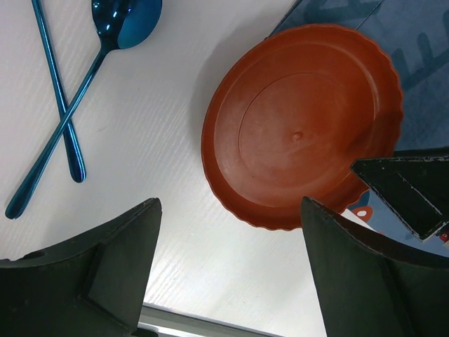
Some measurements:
> Tell me the along-axis distance from the gripper's tips to the spoon seen at (125,22). [mm] Tell me briefly.
Roughly 96 mm ahead of the tips.
> What's the left-right separation from the fingertips to the red plate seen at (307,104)? [mm] Tell me briefly.
Something like 65 mm right.
> What's the along-axis gap between the gripper tips and the red plate? [mm] Tell me briefly.
Roughly 108 mm.
> To center the gripper on the spoon seen at (125,22), go left or right? Tell me briefly.
Confirmed: left.
